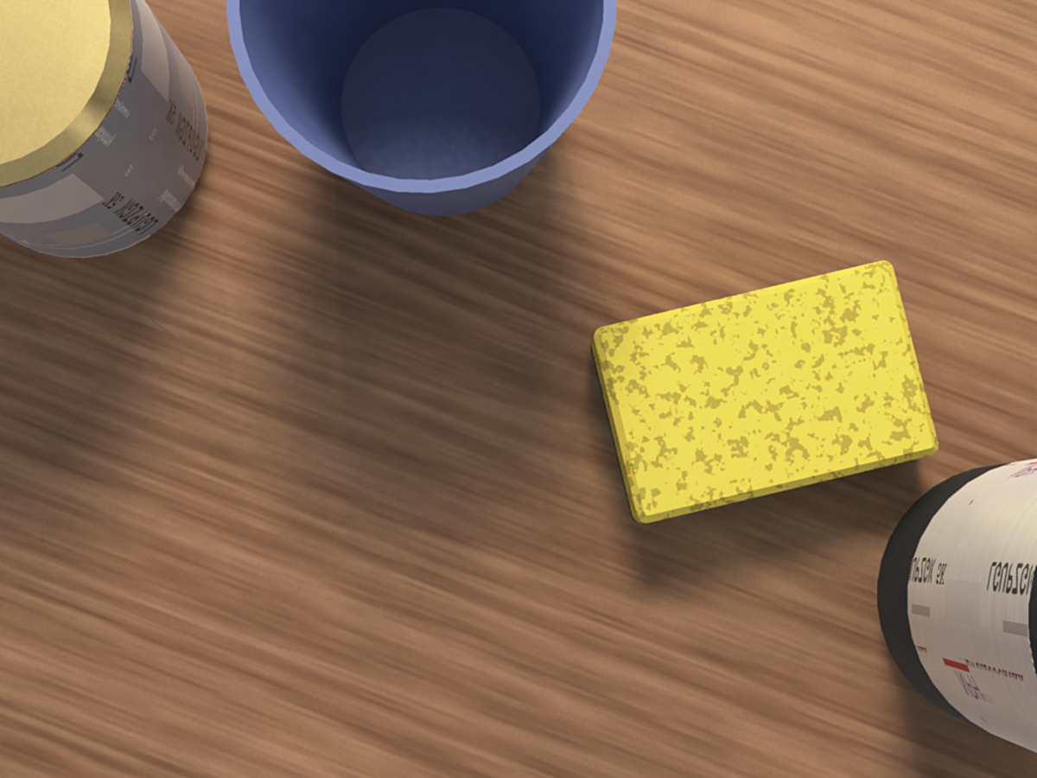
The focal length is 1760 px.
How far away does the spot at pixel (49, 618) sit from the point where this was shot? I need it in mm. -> 504
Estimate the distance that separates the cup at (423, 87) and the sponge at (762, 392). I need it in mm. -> 134
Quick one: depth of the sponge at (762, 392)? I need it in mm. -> 481
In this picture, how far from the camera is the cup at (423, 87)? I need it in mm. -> 513
